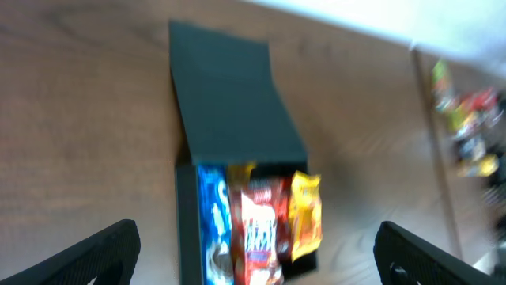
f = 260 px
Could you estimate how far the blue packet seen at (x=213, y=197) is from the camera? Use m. Depth: 0.325 meters.
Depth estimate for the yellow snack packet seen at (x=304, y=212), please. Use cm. The yellow snack packet seen at (x=304, y=212) sits about 37.7 centimeters away.
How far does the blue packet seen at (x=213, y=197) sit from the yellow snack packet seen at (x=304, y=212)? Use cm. Around 13.9 centimeters.
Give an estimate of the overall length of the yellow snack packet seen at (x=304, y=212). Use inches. Best guess, 4.7 inches.
